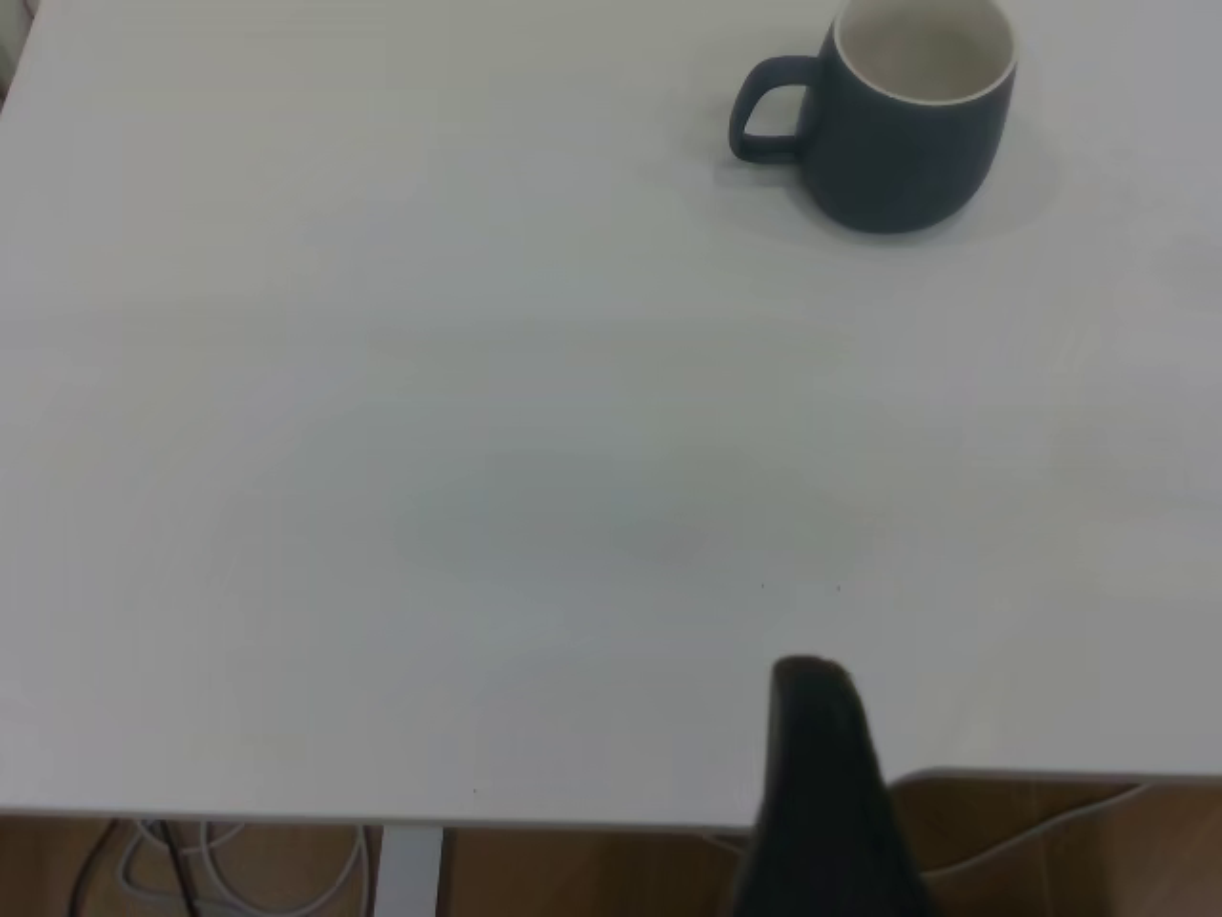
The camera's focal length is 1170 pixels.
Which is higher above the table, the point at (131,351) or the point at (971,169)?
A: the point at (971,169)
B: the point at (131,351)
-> A
